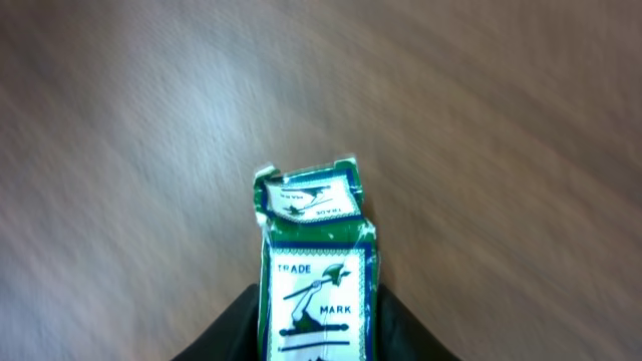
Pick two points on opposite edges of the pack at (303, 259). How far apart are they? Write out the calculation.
Physical size ≈ 2.8 cm
Endpoints: (261, 261), (377, 258)
Size in the image = √((377 − 261)² + (261 − 258)²) = 116 px
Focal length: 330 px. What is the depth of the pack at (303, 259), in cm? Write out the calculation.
Distance from the camera = focal length × physical size ÷ size in the image = 330 × 2.8 ÷ 116 = 8.0 cm
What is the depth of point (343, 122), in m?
0.117
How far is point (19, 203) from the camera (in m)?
0.109
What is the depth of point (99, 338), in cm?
9.9
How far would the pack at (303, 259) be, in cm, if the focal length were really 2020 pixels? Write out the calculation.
Distance from the camera = focal length × physical size ÷ size in the image = 2020 × 2.8 ÷ 116 = 48.8 cm
